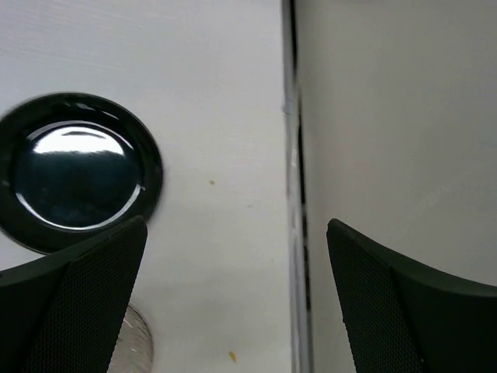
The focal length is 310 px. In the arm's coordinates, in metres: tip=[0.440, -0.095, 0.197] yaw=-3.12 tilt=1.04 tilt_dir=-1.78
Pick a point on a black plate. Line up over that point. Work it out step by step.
Black plate: pixel (81, 165)
Where the gripper would land: (179, 224)
Offset right in the image ≈ -0.094 m
Offset up in the image ≈ 0.054 m
Image right, in the arm's axes = (cos(yaw), sin(yaw)) = (cos(-3.12), sin(-3.12)) = (-1.000, -0.022)
Image up, in the arm's axes = (-sin(yaw), cos(yaw)) = (0.022, -1.000)
Move = offset right × image right + offset up × image up = -0.094 × (-1.000, -0.022) + 0.054 × (0.022, -1.000) = (0.095, -0.052) m
Target = tip + move = (0.440, -0.095) + (0.095, -0.052) = (0.535, -0.147) m
Distance to move = √(0.095² + (-0.052)²) = 0.108 m
Lined up before the move (within 0.02 m)? 0.108 ≥ 0.02, so no
